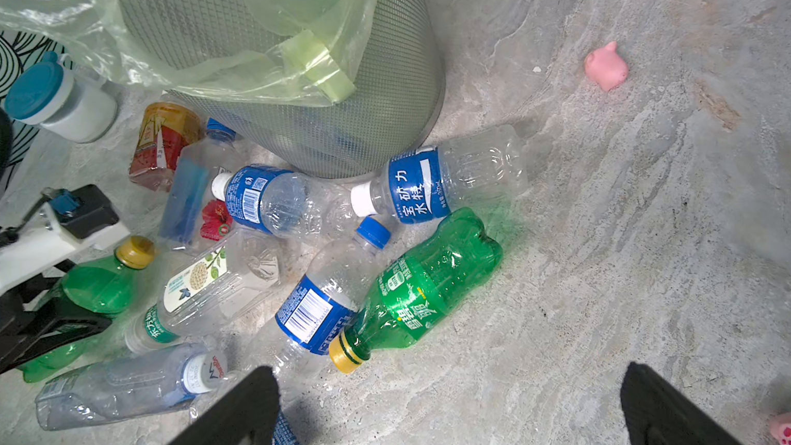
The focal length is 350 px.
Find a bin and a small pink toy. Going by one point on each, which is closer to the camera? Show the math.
Bin: at (288, 68), depth ≈ 20.9 cm
Small pink toy: at (605, 66), depth ≈ 33.7 cm
Comparison: 20.9 < 33.7
Answer: bin
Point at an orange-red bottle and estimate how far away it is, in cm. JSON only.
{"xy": [161, 146], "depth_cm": 40.8}
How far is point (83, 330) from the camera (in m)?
0.339
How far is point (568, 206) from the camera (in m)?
0.323
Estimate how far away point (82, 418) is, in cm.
31.6
